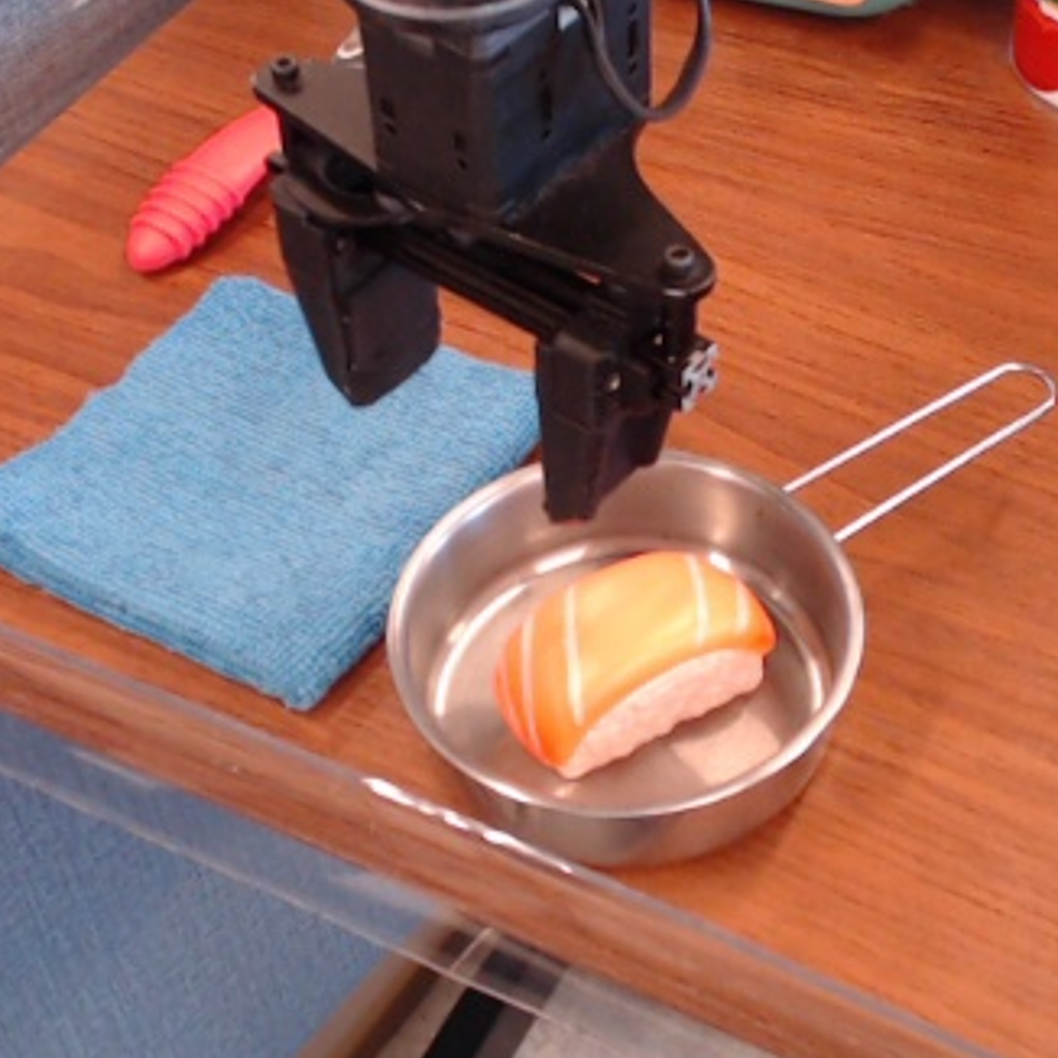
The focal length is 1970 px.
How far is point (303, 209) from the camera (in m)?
0.365
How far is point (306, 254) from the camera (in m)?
0.372
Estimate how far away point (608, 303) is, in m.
0.337
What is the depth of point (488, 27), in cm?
31.1
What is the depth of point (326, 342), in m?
0.388
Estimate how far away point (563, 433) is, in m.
0.353
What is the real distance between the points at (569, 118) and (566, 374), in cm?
4.4
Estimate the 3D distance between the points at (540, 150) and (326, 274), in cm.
5.8
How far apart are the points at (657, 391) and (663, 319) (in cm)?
1.5
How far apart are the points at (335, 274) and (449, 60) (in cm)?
6.9
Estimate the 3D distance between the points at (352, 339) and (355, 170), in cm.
3.5
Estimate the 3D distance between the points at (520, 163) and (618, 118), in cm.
2.7
